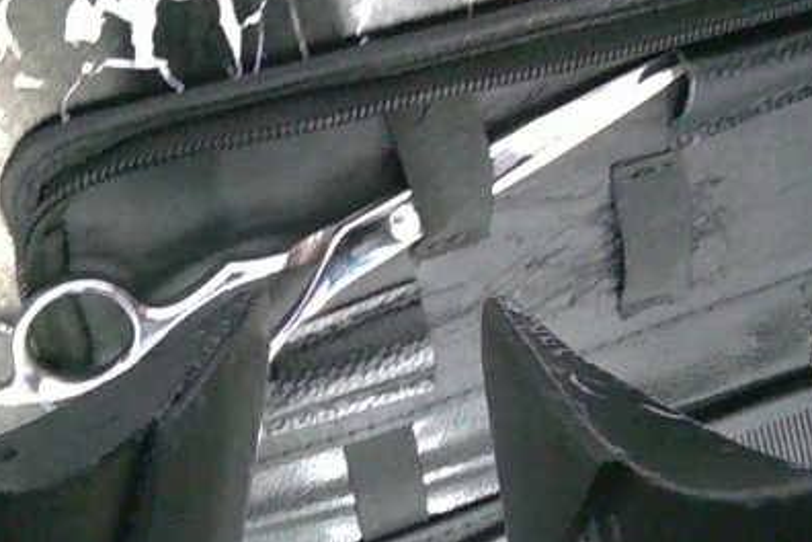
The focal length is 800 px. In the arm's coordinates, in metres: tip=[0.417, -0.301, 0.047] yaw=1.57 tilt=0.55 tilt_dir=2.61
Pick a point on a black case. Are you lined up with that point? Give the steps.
Black case: at (702, 245)
Going straight down, the gripper lands at: (347, 264)
Error right in the picture ≈ 0.092 m
Error up in the picture ≈ -0.009 m, ignoring height (the point only appears above the landing spot because of the viewpoint)
Picture right, in the arm's axes = (cos(yaw), sin(yaw)) = (cos(1.57), sin(1.57)) = (0.001, 1.000)
Picture up, in the arm's axes = (-sin(yaw), cos(yaw)) = (-1.000, 0.001)
Move = error right × picture right + error up × picture up = 0.092 × (0.001, 1.000) + (-0.009) × (-1.000, 0.001) = (0.009, 0.092) m
Goal = tip + move = (0.417, -0.301) + (0.009, 0.092) = (0.426, -0.209) m
Distance to move = √(0.009² + 0.092²) = 0.092 m
Lined up (within 0.02 m)? 0.092 ≥ 0.02, so no
